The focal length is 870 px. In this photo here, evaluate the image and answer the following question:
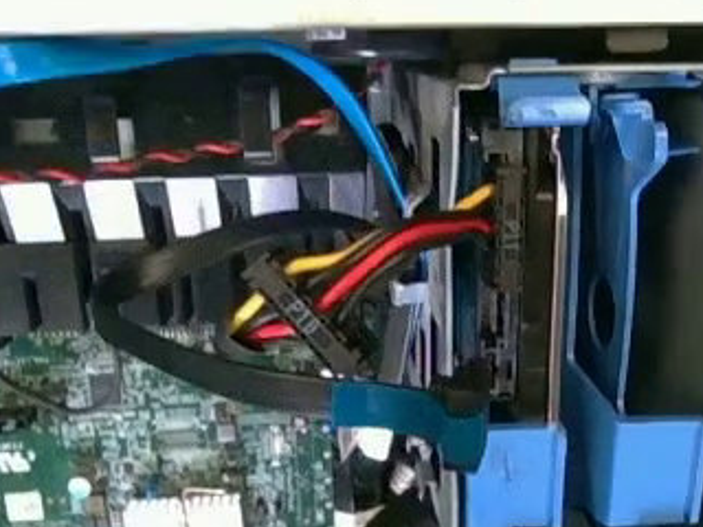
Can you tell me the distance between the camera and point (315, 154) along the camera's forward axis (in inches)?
8.71

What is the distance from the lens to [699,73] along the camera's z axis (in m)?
0.18

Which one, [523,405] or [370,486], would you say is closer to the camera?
[523,405]

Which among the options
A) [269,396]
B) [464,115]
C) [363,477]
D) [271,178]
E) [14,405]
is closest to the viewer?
[269,396]

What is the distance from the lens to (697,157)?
0.21 m

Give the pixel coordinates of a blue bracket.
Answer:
[631, 416]

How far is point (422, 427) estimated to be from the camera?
0.14 meters

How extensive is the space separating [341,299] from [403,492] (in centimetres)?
15.4

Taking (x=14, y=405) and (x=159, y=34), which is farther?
(x=14, y=405)

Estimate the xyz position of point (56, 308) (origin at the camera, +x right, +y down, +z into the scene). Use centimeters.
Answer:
(-7.9, 1.2, 23.7)

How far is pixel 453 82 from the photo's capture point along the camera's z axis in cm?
17.3

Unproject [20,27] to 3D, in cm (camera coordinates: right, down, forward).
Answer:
(-5.4, -3.8, 14.6)

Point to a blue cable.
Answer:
[117,60]

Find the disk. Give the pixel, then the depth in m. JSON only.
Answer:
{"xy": [534, 304], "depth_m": 0.182}

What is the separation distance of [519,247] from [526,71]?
0.03 metres

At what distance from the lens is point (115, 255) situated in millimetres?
235

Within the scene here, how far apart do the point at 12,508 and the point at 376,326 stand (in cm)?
17.5

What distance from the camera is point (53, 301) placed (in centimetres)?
23.7

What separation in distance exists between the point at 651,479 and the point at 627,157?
0.07m

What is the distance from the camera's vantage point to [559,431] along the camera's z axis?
7.28 inches
